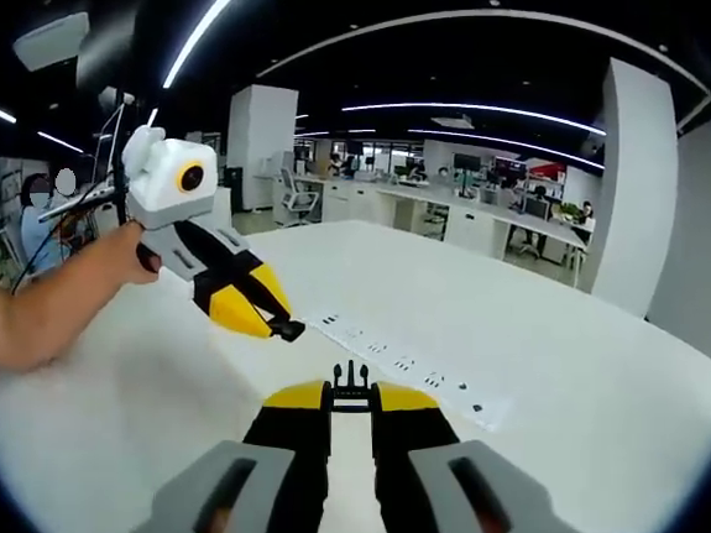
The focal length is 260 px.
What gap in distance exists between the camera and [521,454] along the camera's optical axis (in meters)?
0.167

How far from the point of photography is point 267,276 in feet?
0.705

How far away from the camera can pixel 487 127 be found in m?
4.449

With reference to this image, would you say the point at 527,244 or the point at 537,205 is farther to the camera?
the point at 527,244

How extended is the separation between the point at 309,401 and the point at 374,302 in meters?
0.369

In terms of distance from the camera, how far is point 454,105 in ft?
12.234

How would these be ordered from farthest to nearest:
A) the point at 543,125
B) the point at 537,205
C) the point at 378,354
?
the point at 543,125 → the point at 537,205 → the point at 378,354

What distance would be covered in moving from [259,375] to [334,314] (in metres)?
0.167

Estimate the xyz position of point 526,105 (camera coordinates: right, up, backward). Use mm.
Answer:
(2859, 2694, -2990)

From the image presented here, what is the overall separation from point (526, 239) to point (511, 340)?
4092mm

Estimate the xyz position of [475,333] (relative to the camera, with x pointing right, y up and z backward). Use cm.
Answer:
(19.6, -10.8, -38.1)

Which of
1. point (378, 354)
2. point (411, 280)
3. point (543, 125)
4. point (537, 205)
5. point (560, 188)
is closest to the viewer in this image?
point (378, 354)

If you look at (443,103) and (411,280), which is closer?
(411,280)

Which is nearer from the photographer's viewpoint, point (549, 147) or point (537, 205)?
point (537, 205)

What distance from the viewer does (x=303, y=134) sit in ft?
16.972

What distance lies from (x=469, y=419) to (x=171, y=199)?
1.134ft

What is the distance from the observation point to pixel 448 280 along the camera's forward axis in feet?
1.904

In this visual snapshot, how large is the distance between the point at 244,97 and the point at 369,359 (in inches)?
203.42

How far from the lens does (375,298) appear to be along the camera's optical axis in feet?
1.528

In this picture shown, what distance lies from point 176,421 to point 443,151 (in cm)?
534.1

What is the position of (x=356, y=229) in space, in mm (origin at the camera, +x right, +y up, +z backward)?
(5, 134, -927)

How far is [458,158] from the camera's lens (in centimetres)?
436.7

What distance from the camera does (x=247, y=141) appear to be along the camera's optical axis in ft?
12.773
